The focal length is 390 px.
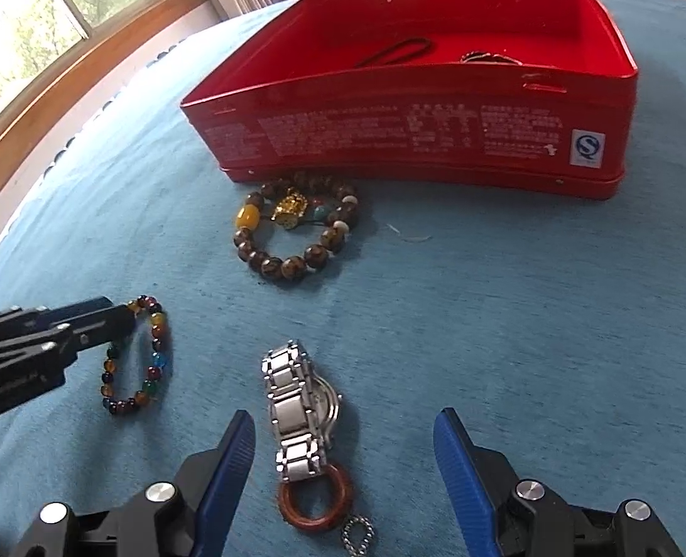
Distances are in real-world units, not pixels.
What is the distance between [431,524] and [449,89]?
0.169 metres

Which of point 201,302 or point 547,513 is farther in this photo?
point 201,302

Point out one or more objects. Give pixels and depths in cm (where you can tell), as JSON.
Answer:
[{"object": "black hair band", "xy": [394, 52]}, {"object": "steel watch", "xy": [301, 409], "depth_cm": 13.5}, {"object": "red tin", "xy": [408, 134], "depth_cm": 17.5}]

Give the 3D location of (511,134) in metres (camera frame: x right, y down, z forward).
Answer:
(0.074, -0.065, 0.152)

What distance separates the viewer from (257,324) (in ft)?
0.590

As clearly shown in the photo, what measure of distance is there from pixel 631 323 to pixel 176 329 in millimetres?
219

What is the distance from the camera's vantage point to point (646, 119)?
0.176 m

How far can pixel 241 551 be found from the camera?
4.82 inches

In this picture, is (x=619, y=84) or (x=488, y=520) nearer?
(x=488, y=520)

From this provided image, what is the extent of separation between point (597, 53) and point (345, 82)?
0.600 ft

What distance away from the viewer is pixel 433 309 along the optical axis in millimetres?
155

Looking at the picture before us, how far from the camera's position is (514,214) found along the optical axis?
0.168 metres

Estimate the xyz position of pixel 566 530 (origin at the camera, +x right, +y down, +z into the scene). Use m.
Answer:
(0.043, 0.047, 0.053)

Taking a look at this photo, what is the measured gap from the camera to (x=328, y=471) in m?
0.126

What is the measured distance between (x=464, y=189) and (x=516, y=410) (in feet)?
0.369

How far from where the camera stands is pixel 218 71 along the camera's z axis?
0.235 m

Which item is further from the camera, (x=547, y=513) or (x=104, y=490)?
(x=104, y=490)

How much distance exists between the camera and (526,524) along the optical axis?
0.195 feet
